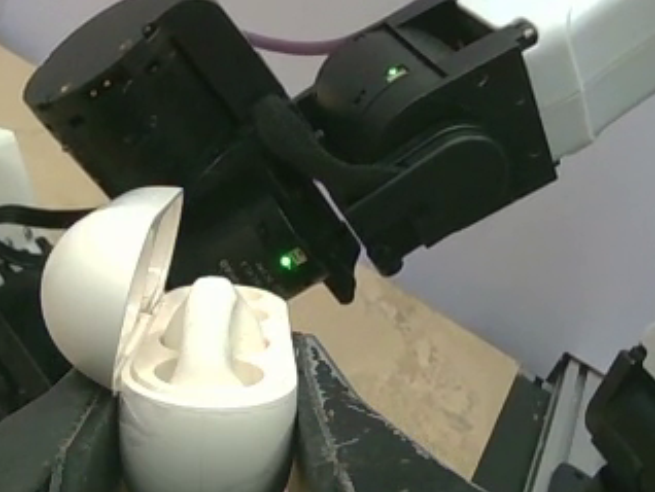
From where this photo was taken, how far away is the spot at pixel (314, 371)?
around 12 cm
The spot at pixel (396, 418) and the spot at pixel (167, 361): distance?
around 48 cm
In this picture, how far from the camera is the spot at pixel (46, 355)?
around 28 cm
